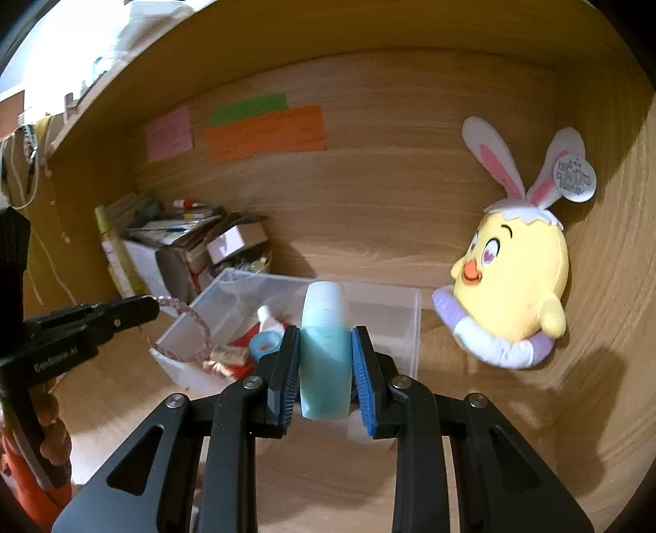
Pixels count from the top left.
Prompt: Need depth of the white cap at [324, 305] from the camera.
Response: approximately 128mm

Prompt: Need depth of the spot at pixel [247, 239] from the camera.
Response: approximately 368mm

Prompt: Need depth of the spot at pixel [257, 189] from the camera.
Response: approximately 382mm

